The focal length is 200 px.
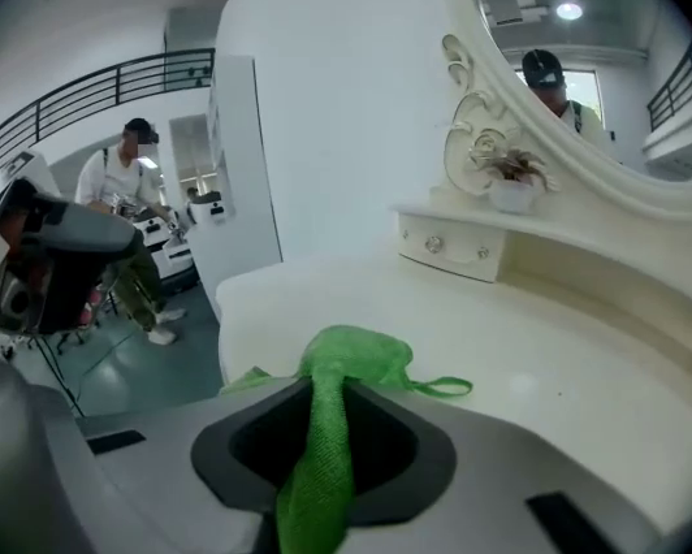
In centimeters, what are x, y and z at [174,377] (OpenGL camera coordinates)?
(-100.0, -60.0, -84.0)

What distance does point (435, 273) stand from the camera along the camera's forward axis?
28.4 centimetres

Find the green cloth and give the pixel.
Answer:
(349, 356)

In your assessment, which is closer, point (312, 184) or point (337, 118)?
point (337, 118)

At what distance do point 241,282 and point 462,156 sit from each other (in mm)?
446

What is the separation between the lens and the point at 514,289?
0.225m

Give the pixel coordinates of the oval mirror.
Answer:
(591, 60)

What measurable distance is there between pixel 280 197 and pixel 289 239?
0.879 ft

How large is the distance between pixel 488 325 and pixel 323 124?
76.0 cm

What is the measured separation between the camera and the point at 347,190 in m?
0.627

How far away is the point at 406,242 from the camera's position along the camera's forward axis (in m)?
0.330

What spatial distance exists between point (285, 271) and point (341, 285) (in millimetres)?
116

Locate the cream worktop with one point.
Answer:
(591, 372)

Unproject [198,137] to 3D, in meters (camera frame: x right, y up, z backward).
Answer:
(-2.135, 2.086, -2.077)

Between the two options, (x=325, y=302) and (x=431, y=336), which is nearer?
(x=431, y=336)

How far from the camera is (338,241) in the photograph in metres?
0.765

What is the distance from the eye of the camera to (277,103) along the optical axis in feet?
2.549

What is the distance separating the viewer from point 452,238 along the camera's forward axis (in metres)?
0.258

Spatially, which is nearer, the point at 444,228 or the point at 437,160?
the point at 444,228

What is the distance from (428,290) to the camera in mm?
242
